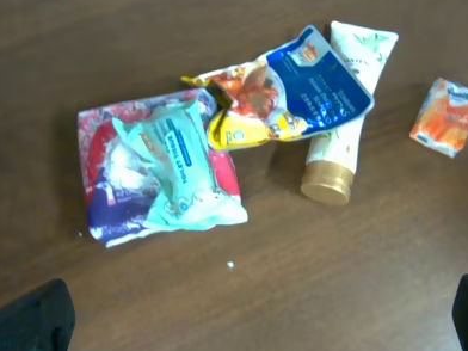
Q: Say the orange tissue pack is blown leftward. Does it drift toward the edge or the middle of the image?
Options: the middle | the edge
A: the middle
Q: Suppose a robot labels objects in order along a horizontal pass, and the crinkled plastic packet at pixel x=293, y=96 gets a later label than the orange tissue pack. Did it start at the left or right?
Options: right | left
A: right
